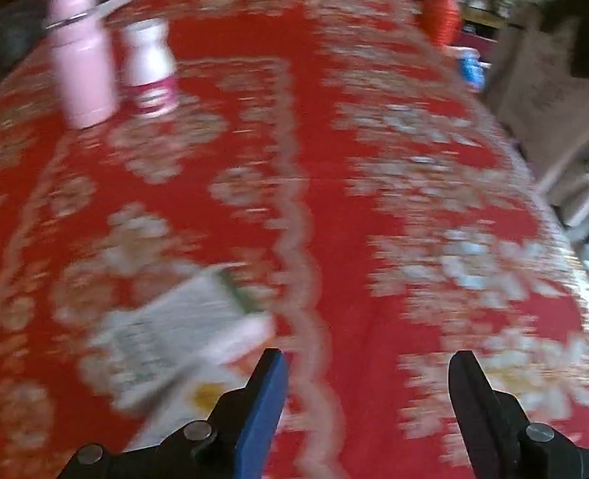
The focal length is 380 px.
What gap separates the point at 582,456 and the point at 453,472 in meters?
0.163

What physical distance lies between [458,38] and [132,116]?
173.1cm

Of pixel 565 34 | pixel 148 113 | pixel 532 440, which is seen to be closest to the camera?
pixel 532 440

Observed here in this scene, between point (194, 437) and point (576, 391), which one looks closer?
point (194, 437)

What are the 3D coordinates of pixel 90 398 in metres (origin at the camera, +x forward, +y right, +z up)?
(0.213, -0.142, -0.099)

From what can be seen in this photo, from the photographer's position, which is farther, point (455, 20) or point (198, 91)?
point (455, 20)

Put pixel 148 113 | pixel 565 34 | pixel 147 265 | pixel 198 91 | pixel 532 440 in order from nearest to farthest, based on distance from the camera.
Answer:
pixel 532 440
pixel 147 265
pixel 148 113
pixel 198 91
pixel 565 34

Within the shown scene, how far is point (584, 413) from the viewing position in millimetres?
202

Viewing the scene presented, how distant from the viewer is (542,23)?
743 mm

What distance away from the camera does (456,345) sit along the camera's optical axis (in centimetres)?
24.4

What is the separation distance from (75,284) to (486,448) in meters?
0.296

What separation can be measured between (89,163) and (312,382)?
0.317m

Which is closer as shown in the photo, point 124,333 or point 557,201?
point 124,333

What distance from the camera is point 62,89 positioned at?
1.184 ft

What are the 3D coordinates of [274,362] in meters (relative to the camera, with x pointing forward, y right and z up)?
(0.108, -0.007, -0.036)

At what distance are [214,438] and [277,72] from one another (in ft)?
1.629

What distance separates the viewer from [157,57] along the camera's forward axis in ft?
1.208

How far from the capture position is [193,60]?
1.690ft

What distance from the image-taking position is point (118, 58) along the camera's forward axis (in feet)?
1.765

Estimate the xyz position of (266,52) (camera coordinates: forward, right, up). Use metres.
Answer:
(0.536, -0.052, 0.284)

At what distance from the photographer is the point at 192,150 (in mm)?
373

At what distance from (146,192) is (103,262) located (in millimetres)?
81

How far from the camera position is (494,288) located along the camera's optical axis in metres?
0.276
